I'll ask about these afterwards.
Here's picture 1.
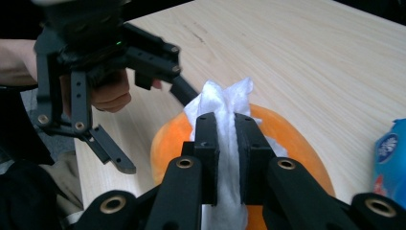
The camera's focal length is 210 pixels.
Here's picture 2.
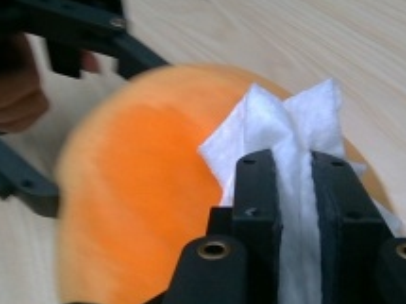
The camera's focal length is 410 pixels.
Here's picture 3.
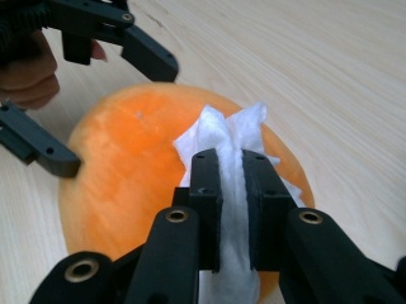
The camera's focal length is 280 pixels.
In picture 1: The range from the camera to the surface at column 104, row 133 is 14.3 cm.
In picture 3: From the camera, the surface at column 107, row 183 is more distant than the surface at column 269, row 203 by 5.3 cm.
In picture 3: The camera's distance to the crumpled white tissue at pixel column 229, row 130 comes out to 11.2 cm.
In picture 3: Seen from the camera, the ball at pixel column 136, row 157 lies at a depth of 10.5 cm.
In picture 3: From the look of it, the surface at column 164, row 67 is 16.6 cm from the camera.
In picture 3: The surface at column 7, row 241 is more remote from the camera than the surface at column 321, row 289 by 14.3 cm.
